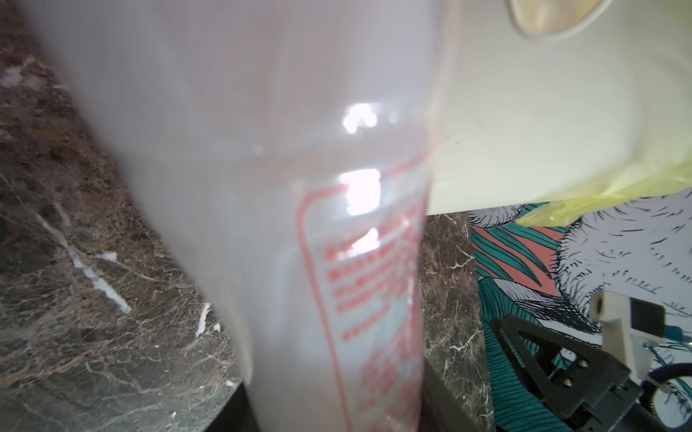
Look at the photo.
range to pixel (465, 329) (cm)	57
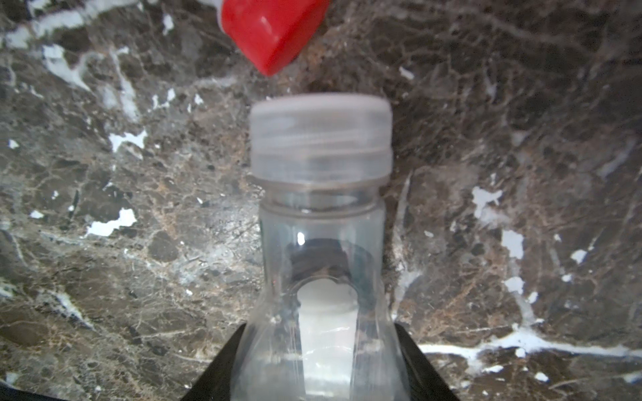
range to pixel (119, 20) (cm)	9
